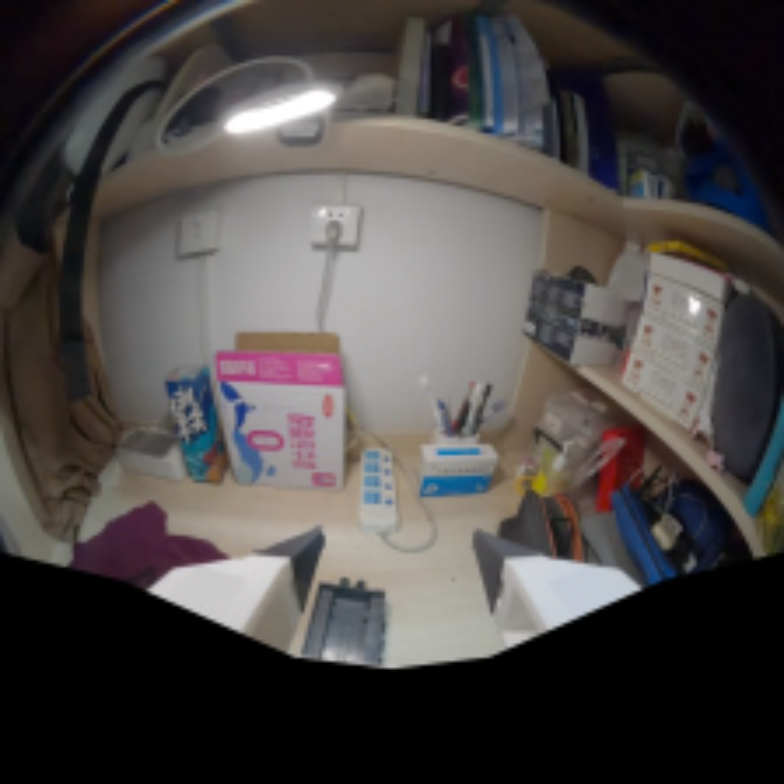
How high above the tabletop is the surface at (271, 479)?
0.021 metres

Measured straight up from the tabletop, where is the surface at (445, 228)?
0.500 metres

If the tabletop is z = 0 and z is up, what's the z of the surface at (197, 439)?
0.113 metres

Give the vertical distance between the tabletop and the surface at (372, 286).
0.360 metres

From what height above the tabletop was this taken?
0.428 metres

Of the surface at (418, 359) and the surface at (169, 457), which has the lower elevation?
the surface at (169, 457)

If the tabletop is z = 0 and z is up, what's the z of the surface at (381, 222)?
0.498 metres

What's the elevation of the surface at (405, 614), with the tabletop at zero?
0.000 metres

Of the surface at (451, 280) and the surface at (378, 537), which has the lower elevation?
the surface at (378, 537)

